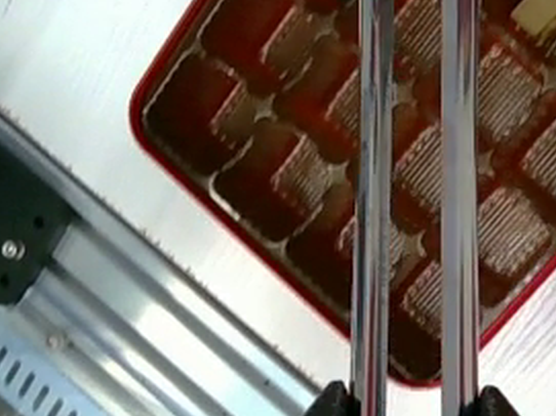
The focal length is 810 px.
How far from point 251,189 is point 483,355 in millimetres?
129

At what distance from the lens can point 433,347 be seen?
34.6 cm

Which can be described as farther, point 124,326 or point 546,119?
point 124,326

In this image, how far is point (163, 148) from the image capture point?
36.7 cm

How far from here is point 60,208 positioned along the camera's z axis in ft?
1.46

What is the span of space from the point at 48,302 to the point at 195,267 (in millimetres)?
92

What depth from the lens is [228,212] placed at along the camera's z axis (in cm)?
35.3

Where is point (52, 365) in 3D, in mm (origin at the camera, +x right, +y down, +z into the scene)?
(-122, 88, 462)

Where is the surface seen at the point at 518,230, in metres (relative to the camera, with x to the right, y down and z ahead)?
(0.105, 0.009, 0.342)

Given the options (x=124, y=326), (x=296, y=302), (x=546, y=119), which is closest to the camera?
(x=546, y=119)

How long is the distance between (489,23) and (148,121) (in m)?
0.15

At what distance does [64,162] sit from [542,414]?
0.28 meters

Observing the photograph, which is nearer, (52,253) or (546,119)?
(546,119)

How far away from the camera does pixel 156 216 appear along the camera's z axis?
17.00 inches

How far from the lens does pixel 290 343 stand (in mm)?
404

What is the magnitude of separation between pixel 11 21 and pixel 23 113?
0.05 meters

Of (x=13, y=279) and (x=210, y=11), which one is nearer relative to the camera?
(x=210, y=11)

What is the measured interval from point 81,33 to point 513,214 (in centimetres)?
24.0

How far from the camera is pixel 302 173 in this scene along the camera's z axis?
35.9 cm

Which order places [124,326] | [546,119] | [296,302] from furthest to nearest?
[124,326] → [296,302] → [546,119]

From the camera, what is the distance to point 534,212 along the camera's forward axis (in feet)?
1.11

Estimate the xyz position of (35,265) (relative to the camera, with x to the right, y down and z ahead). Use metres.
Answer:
(-0.126, 0.032, 0.454)

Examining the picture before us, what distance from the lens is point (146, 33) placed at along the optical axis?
428 millimetres
